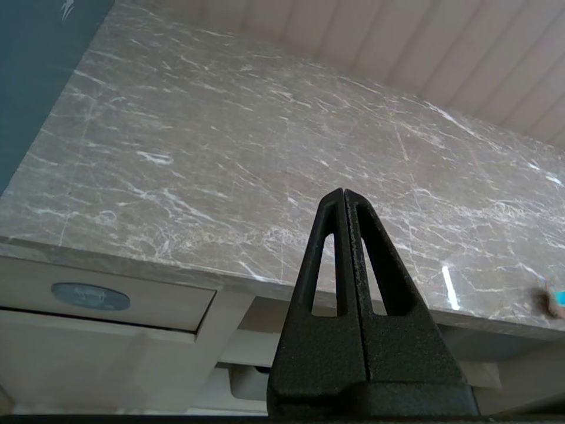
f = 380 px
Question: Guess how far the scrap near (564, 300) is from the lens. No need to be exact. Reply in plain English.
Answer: Looks like 53 cm.

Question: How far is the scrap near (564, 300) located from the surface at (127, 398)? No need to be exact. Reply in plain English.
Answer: About 96 cm, straight-line.

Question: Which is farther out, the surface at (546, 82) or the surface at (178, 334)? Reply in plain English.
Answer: The surface at (546, 82) is more distant.

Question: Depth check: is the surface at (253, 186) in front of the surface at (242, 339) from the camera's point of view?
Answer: Yes

